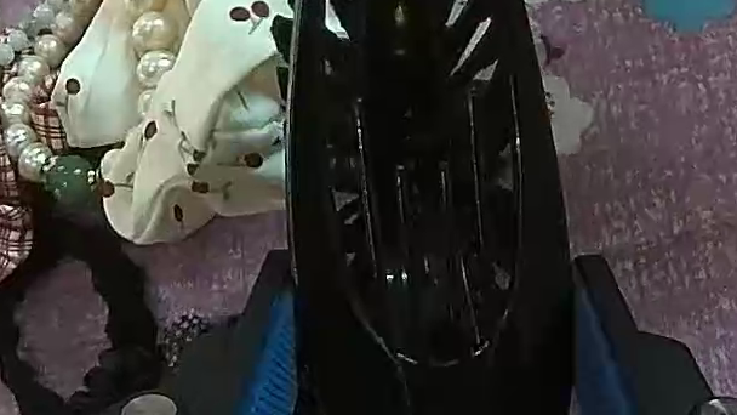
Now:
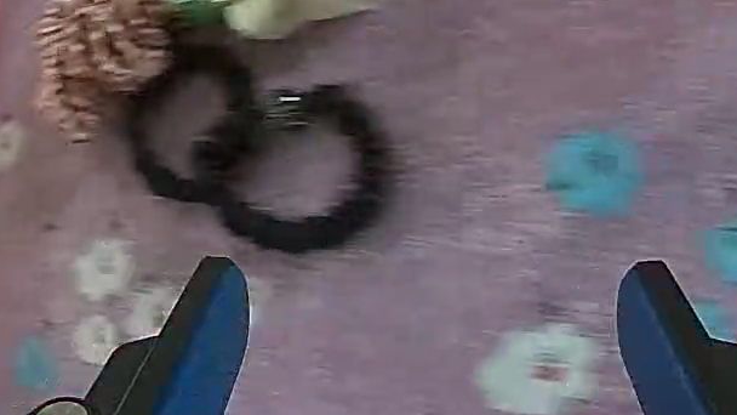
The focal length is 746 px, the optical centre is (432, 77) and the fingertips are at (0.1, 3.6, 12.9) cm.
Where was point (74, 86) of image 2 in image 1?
out of view
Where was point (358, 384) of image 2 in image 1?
out of view
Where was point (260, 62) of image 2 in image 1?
[156, 262]
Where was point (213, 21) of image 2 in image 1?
[87, 203]
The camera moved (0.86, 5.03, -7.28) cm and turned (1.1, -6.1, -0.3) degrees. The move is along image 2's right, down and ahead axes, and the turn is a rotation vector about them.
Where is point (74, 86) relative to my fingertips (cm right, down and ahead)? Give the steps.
In image 1: out of view, so can't triangulate
Depth by eye: about 24.1 cm
Right of the camera: about -12.6 cm
Down from the camera: about 0.3 cm
Offset = (right, down, depth) - fingertips = (-12.6, 0.3, 24.1) - (0.1, 3.6, 12.9) = (-12.7, -3.3, 11.2) cm
Between the fingers? no
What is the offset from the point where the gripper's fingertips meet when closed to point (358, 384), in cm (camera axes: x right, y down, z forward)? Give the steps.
In image 1: out of view, so can't triangulate
Depth by eye: about 18.7 cm
Right of the camera: about -2.0 cm
Down from the camera: about 8.2 cm
Offset = (right, down, depth) - fingertips = (-2.0, 8.2, 18.7) - (0.1, 3.6, 12.9) = (-2.1, 4.6, 5.8) cm
Between the fingers? no
